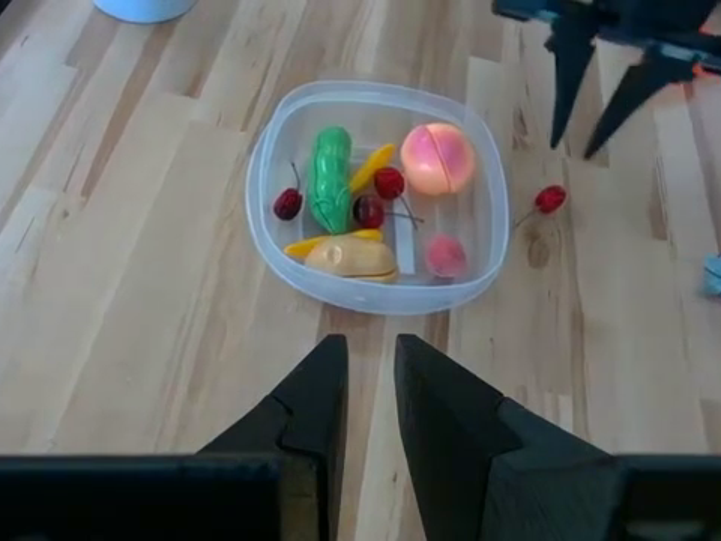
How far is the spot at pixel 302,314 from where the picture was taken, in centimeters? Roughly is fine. approximately 32 centimeters
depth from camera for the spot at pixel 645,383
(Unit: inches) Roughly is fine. approximately 13 inches
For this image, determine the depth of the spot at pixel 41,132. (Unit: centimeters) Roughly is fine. approximately 35 centimeters
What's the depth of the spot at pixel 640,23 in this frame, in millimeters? approximately 316 millimeters
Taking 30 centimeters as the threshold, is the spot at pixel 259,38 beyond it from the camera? yes
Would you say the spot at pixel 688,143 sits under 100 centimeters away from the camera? yes
